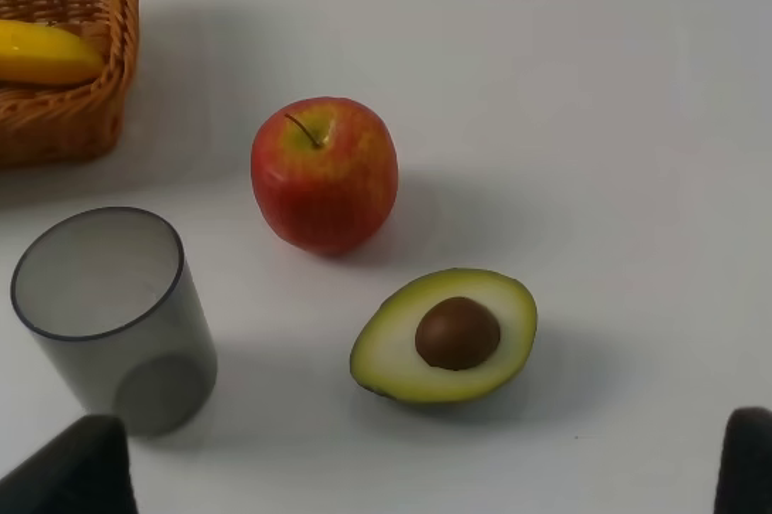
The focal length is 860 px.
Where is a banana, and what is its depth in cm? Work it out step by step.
Pixel: (14, 54)
Edge pixels: (21, 83), (24, 23)
Size in pixels = sqrt((24 - 21)**2 + (83 - 23)**2) = 60 px
Actual size ~ 3.8 cm
Distance from the camera = focal length * actual size / size in pixels = 860 * 3.8 / 60 = 54.5 cm
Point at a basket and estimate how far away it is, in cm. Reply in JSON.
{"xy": [78, 118], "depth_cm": 50.5}
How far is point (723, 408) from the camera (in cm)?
41.9
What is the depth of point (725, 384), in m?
0.43
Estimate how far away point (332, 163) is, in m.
0.44
